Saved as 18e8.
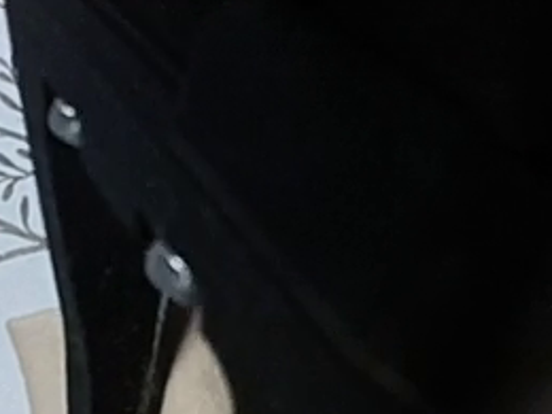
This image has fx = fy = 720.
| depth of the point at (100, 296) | 7.7 centimeters |
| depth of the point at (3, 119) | 14.1 centimeters |
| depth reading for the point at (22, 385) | 12.0 centimeters |
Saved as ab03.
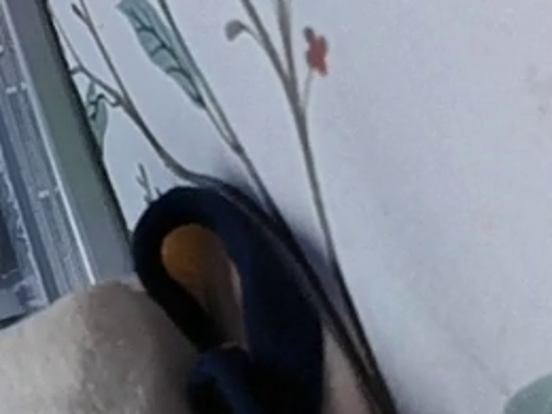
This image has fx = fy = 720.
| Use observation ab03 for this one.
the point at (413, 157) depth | 5.6 centimeters |
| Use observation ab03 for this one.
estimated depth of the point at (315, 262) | 7.4 centimeters |
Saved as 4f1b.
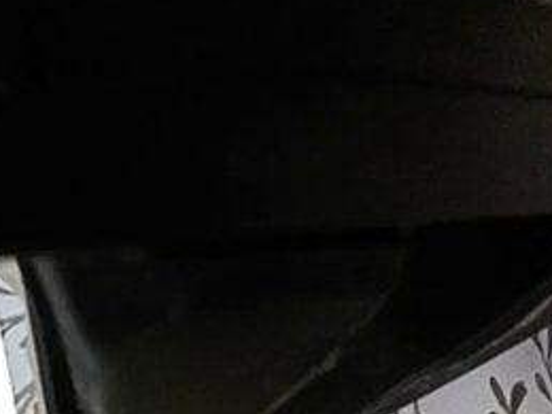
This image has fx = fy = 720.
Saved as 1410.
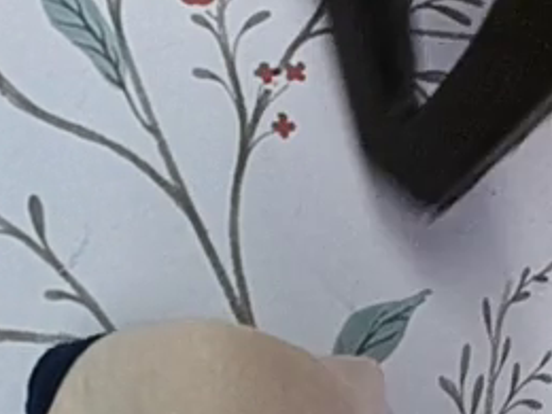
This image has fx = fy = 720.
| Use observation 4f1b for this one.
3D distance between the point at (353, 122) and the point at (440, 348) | 3.9 centimeters |
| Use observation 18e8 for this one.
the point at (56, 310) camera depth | 12.5 centimeters |
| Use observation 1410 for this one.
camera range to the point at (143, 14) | 12.4 centimeters |
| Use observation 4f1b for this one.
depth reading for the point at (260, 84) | 3.1 centimeters |
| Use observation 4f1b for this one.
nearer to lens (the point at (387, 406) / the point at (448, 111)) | the point at (448, 111) |
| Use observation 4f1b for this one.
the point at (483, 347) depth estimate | 6.6 centimeters |
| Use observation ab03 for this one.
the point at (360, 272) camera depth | 6.7 centimeters |
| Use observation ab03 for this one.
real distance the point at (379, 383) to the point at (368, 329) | 0.6 centimeters |
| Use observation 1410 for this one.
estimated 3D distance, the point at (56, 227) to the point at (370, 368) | 5.4 centimeters |
